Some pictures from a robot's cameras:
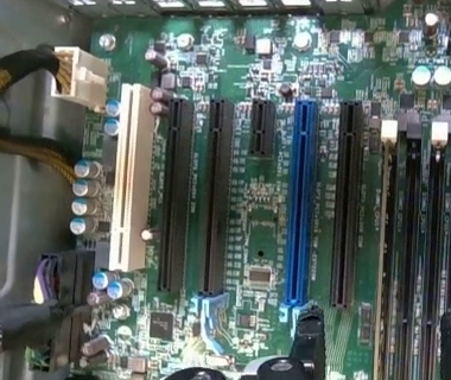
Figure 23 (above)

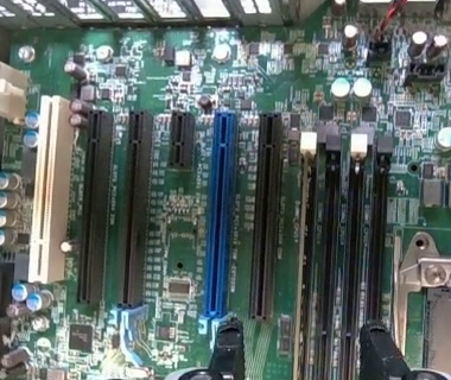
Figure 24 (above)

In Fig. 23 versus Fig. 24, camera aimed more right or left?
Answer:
Left.
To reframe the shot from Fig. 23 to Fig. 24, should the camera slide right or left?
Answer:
Right.
